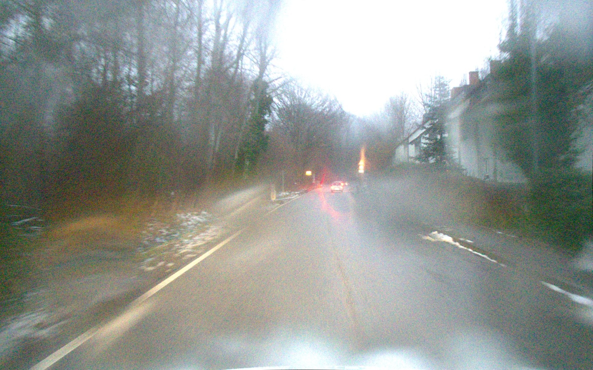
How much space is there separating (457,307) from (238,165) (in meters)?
32.0

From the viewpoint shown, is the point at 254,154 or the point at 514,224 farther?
the point at 254,154

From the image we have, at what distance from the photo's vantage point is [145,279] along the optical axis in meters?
7.88

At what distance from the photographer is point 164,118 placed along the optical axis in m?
18.0

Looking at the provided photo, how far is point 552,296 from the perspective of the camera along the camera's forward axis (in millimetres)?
6990

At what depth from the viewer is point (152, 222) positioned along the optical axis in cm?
1798

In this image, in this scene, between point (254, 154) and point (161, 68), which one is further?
point (254, 154)

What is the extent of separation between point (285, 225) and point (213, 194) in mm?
12156

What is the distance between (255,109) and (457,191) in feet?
68.4

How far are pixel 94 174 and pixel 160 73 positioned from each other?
3.53 m

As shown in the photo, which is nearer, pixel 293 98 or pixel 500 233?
pixel 500 233

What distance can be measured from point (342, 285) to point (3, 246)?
21.8 ft

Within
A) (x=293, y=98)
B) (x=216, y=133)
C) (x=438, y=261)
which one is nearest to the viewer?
(x=438, y=261)

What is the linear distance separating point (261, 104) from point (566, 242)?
30.5 meters

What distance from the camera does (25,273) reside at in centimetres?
938

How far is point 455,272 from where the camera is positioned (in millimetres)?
8554

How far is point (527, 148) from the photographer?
1497 cm

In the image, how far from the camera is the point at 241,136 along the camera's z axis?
32.3m

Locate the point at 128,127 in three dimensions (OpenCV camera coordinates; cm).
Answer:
(-526, -157, 1519)

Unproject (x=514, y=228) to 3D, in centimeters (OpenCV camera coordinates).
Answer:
(600, 125, 1408)

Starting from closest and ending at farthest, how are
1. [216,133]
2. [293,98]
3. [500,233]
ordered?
[500,233] → [216,133] → [293,98]

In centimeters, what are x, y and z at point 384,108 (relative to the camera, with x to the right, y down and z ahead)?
(1187, -1003, 7099)

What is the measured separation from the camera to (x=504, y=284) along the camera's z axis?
7.66m
